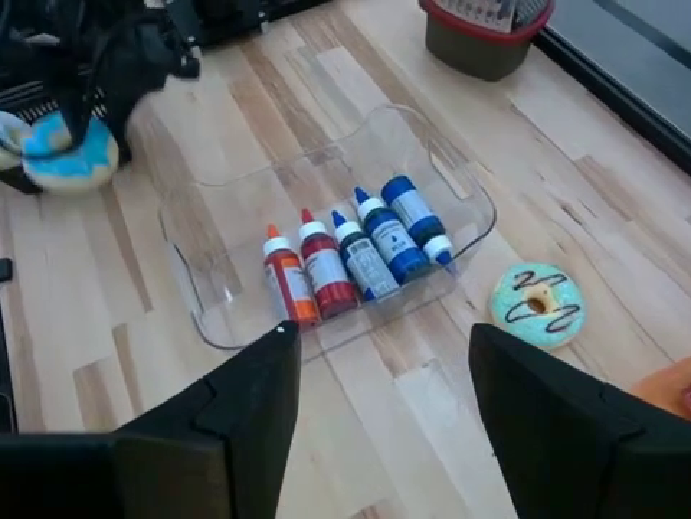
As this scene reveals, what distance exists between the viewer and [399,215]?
18.78 inches

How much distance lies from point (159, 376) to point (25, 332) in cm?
15.5

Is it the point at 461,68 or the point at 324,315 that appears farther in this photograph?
the point at 461,68

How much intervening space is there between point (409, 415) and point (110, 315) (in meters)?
0.313

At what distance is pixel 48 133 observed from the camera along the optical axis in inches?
17.40

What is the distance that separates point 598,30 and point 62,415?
2645mm

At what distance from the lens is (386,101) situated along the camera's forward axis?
0.607 m

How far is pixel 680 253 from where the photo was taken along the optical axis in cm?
47.5

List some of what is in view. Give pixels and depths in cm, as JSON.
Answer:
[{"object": "green-frosted doughnut", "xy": [537, 306], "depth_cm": 42.8}]

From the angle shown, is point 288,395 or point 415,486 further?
point 415,486

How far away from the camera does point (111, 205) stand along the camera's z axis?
54.1cm

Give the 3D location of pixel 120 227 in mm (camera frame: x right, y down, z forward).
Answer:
(-256, -37, 525)

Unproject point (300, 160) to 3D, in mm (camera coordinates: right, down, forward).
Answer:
(-55, -119, 560)

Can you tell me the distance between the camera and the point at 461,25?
561 millimetres

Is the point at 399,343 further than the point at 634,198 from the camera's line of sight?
No

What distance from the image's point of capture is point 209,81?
0.644m

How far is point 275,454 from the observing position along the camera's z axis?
84mm

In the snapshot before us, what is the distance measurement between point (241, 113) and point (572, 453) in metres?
0.608
